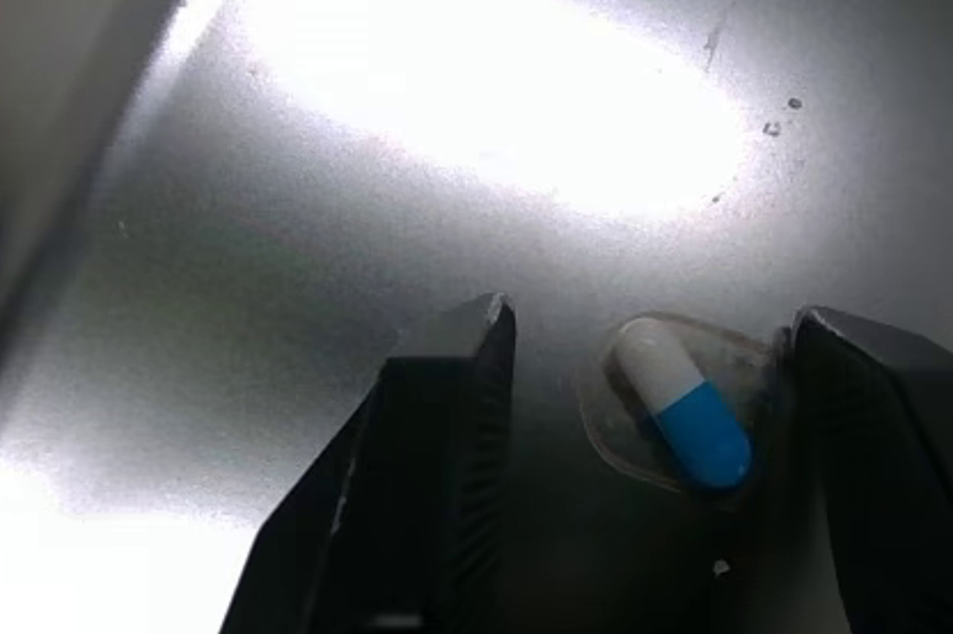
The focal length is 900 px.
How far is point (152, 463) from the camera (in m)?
0.10
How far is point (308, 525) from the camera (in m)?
0.07
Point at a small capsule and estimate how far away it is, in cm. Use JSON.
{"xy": [697, 426], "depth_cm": 9.9}
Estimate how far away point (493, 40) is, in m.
0.11
